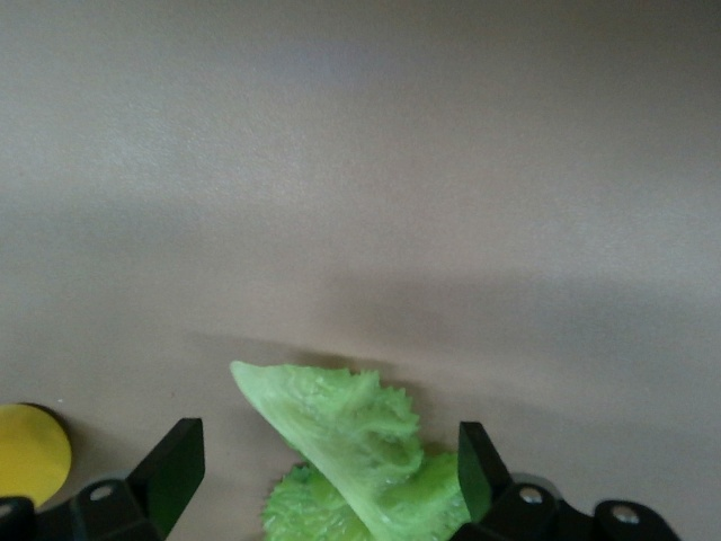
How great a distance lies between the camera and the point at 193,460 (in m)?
0.142

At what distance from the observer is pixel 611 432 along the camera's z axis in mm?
185

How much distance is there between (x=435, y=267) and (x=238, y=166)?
9.4 centimetres

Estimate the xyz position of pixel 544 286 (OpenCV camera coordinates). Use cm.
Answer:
(7.6, 0.6, 18.2)

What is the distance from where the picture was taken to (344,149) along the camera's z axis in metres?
0.183

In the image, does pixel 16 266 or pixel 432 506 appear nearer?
pixel 432 506

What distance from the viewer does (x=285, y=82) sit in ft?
0.596

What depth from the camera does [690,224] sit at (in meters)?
0.179

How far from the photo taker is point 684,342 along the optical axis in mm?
181

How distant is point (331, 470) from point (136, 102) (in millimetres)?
170

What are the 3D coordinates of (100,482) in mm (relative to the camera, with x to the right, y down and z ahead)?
(-109, 87, 179)

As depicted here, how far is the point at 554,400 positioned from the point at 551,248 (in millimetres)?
65

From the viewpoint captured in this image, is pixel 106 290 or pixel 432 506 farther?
pixel 106 290

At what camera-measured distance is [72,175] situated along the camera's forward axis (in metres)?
0.188

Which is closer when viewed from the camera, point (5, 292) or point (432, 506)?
point (432, 506)

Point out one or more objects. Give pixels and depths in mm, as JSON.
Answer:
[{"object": "curled leaf", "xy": [349, 451], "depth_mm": 159}]

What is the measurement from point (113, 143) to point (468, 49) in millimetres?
156

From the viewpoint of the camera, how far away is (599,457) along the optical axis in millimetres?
186
